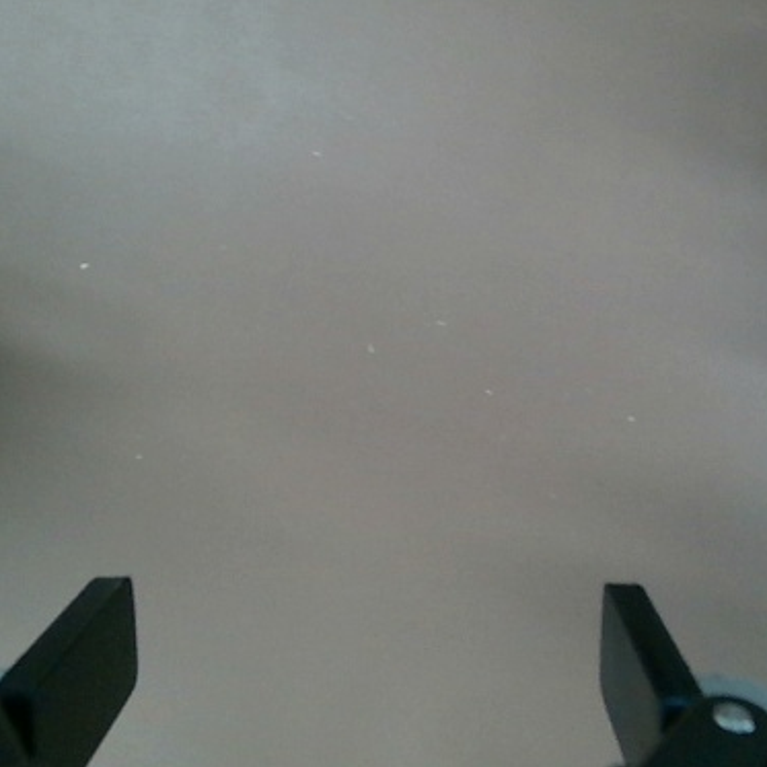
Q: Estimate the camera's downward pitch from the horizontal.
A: 77 degrees.
